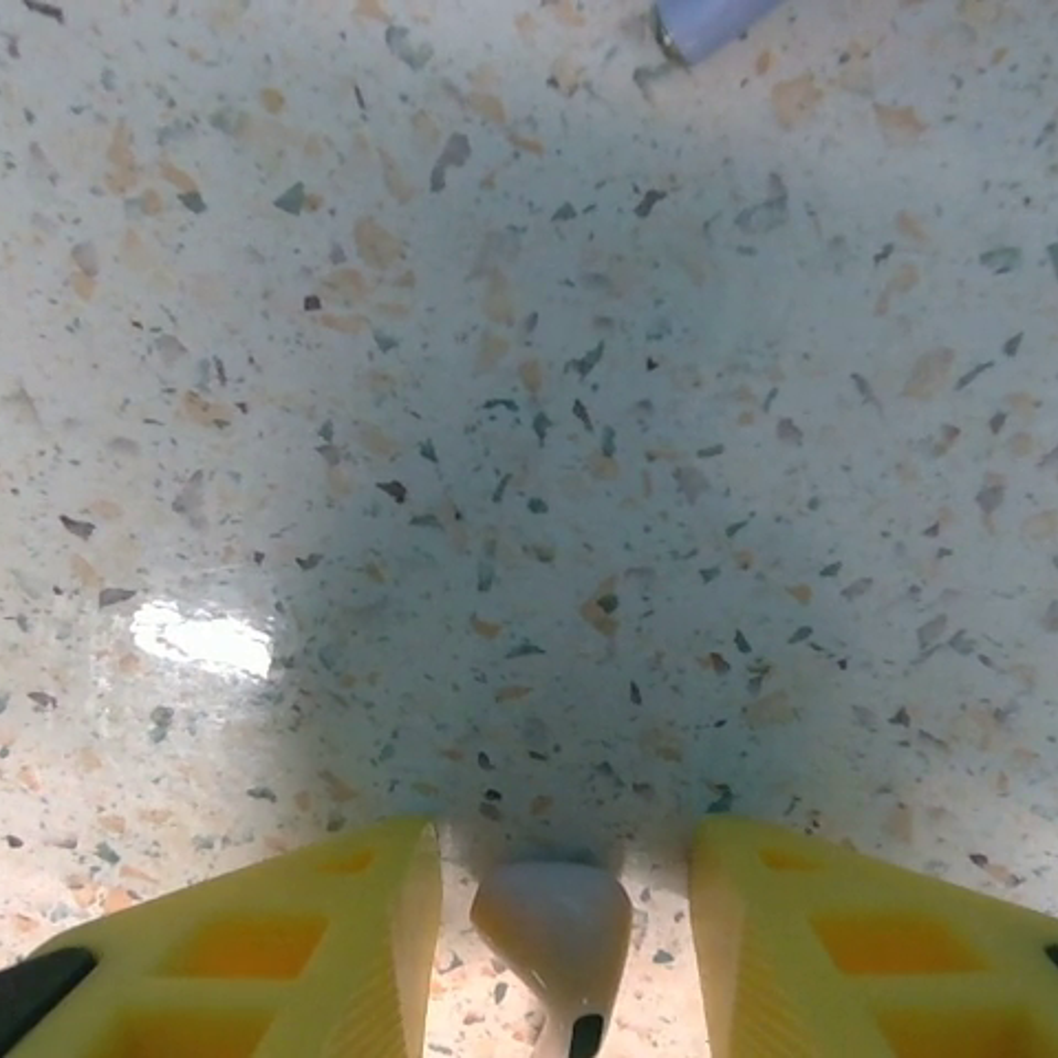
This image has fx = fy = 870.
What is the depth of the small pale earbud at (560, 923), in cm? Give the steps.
Actual size ≈ 1.6 cm
Endpoints: (518, 863), (614, 1000)
Size in pixels = sqrt((614 - 518)^2 + (1000 - 863)^2) = 167 px
Depth = focal length * actual size / size in pixels = 870 * 1.6 / 167 = 8.3 cm
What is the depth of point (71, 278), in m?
0.076
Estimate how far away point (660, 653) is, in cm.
8.6
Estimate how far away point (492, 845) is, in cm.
9.3
